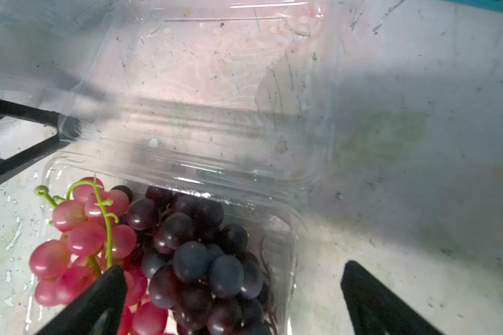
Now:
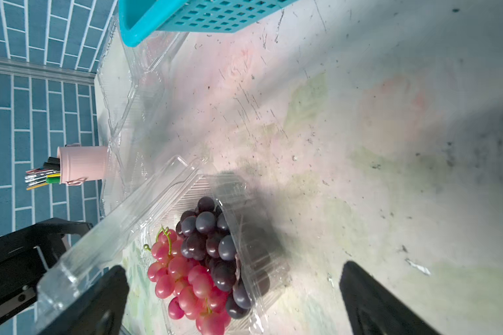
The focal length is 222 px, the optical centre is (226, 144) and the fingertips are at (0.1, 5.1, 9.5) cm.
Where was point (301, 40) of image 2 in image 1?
[414, 55]
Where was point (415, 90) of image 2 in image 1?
out of view
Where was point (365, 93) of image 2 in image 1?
[469, 167]
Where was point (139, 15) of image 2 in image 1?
out of view
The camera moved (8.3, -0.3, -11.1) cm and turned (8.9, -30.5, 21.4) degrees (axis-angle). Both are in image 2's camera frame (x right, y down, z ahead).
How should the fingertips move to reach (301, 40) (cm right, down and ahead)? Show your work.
Same point in image 1: (414, 55)
Lens distortion: small
With the camera's turn undone = (414, 55) rotated by (-8.9, 30.5, -21.4) degrees = (656, -116)
Disparity in x = 656 - 301 = 355 px
Pixels from centre = 656 - 226 = 430 px
Depth = (focal length · move right - pixels from centre · move ahead) / disparity = (222 · 8.3 - 430 · (-11.1)) / 355 = (1842.6 - (-4773)) / 355 = 6615.6 / 355 = 18.6 cm
Right of the camera ≈ 6.3 cm
Down from the camera ≈ -8.1 cm
From the fingertips = (right, down, depth) - fingertips = (6.3, -8.1, 18.6) - (0.1, 5.1, 9.5) = (6.2, -13.2, 9.1) cm
Would closing now pinch that exact spot? no
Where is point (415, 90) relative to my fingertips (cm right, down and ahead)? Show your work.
Same point in image 1: out of view, so can't triangulate
Depth by eye ≈ 13.1 cm
Right of the camera ≈ 11.2 cm
Down from the camera ≈ -3.0 cm
From the fingertips = (right, down, depth) - fingertips = (11.2, -3.0, 13.1) - (0.1, 5.1, 9.5) = (11.1, -8.1, 3.6) cm
Would closing now pinch that exact spot? no
